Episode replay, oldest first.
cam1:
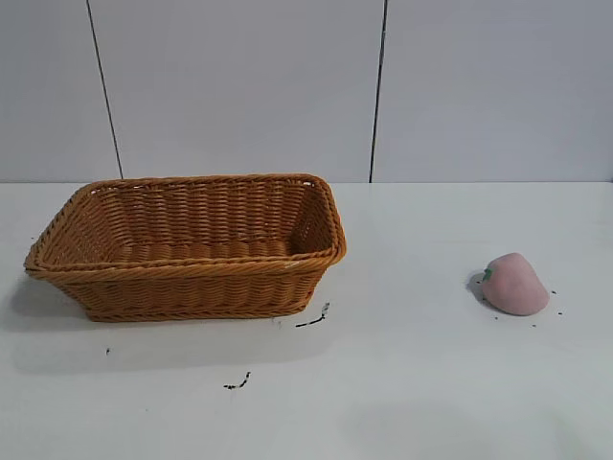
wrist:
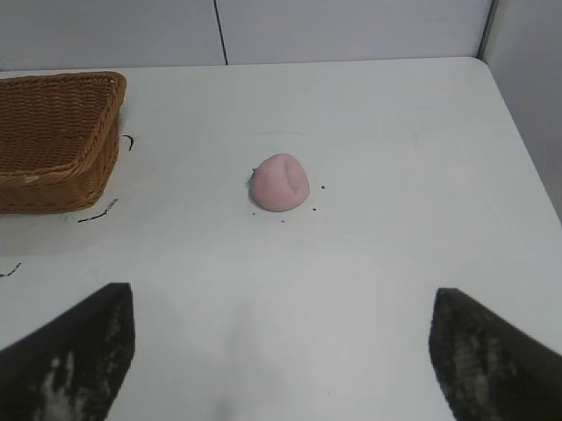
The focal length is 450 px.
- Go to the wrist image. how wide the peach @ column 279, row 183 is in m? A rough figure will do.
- Roughly 0.07 m.
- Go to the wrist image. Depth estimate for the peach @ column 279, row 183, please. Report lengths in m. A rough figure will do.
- Roughly 0.47 m.
